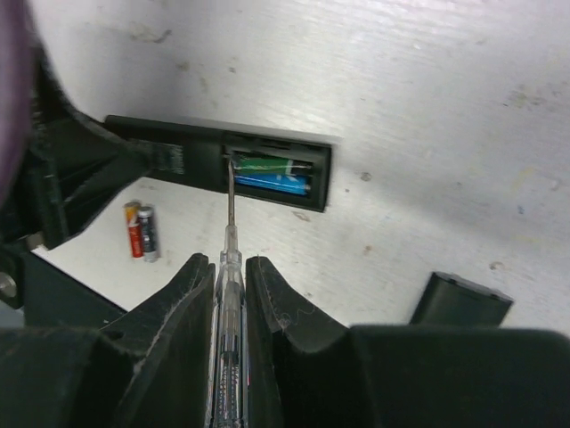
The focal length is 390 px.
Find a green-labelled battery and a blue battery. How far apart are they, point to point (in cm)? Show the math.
Green-labelled battery: pixel (248, 165), depth ≈ 22.1 cm
Blue battery: pixel (290, 185), depth ≈ 21.6 cm
Difference across the image ≈ 2.6 cm
Depth difference = 22.1 − 21.6 = 0.5 cm
Straight-line distance = √(difference across the image² + depth difference²) = √(2.6² + 0.5²) = 2.6 cm
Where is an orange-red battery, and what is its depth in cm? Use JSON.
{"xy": [133, 205], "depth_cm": 28.4}
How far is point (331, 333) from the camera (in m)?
0.07
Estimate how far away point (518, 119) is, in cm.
16.7
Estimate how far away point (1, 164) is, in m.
0.08
